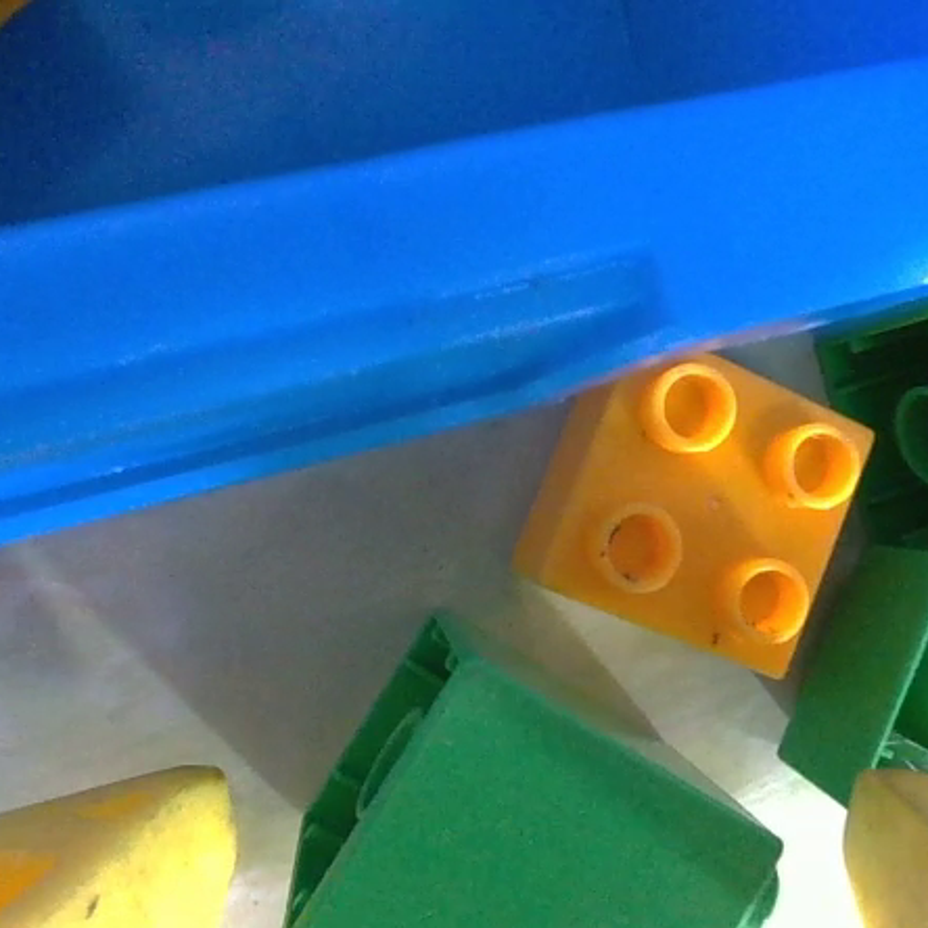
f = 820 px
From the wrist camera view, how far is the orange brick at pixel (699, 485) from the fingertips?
About 36 mm.
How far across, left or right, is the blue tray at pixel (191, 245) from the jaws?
Left by 19 mm.
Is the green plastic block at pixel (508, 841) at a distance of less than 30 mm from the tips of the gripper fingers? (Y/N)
Y.
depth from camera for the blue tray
About 45 mm.
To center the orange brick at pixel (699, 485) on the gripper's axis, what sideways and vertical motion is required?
Right by 17 mm, up by 30 mm.
